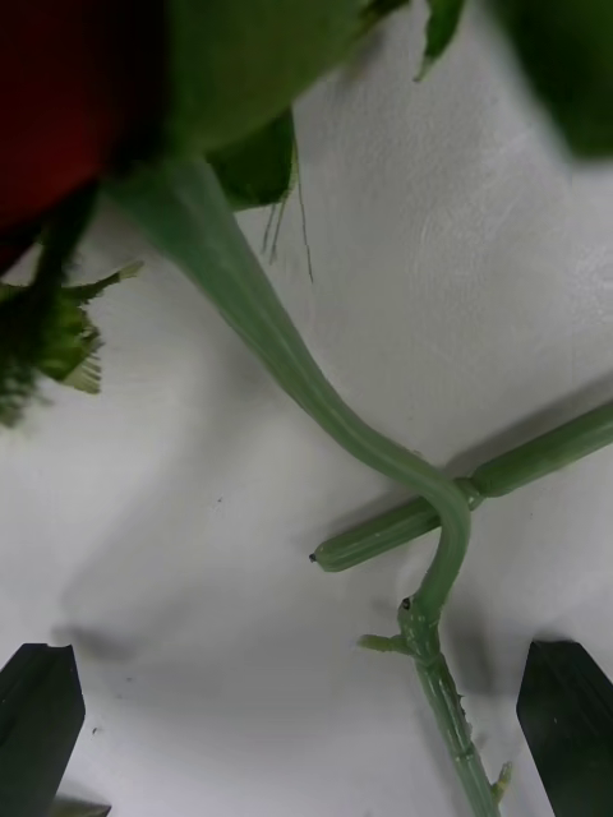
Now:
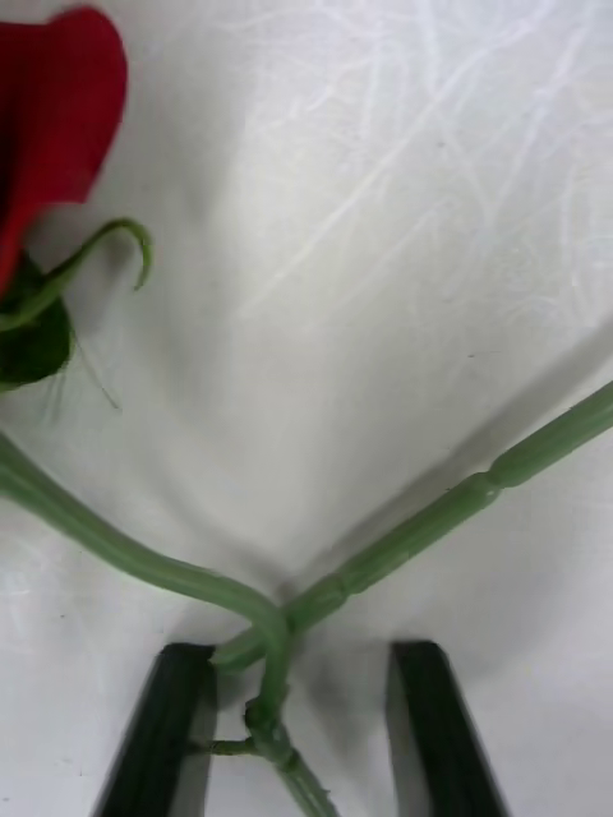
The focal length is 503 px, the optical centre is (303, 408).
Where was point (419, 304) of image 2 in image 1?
out of view
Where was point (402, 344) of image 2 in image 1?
out of view
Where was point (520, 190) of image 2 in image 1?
out of view
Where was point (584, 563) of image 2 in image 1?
out of view
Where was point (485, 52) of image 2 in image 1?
out of view
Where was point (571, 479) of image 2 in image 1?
out of view
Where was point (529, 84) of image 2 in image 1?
out of view
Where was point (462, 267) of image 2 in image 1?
out of view
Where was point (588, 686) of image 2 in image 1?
out of view
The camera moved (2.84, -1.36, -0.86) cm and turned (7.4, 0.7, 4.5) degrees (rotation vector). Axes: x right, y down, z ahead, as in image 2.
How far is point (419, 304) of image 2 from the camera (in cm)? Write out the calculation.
Match in image 1: out of view, so can't triangulate
Depth by eye ~ 7.4 cm
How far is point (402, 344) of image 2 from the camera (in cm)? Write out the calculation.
Match in image 1: out of view, so can't triangulate
Depth by eye ~ 7.6 cm
